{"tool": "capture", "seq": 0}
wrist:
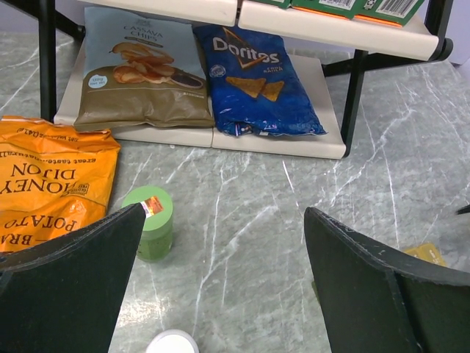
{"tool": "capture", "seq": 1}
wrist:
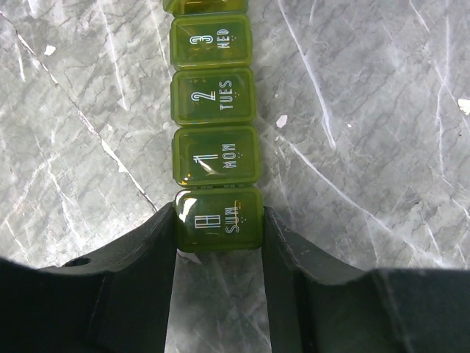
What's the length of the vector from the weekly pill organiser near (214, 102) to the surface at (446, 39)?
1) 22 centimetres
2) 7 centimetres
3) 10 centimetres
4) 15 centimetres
4)
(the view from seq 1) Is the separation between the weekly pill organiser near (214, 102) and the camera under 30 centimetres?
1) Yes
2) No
1)
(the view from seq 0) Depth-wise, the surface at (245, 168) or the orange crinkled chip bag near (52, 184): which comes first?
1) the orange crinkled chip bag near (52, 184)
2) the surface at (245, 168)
1)
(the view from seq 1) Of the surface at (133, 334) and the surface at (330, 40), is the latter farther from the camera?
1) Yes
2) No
1)
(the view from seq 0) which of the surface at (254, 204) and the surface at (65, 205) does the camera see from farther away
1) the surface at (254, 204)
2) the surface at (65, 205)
1)
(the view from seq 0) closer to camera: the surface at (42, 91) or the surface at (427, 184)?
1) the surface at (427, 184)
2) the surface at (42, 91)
2)
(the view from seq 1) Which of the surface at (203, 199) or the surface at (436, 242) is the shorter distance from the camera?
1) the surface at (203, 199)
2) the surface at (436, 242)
1)
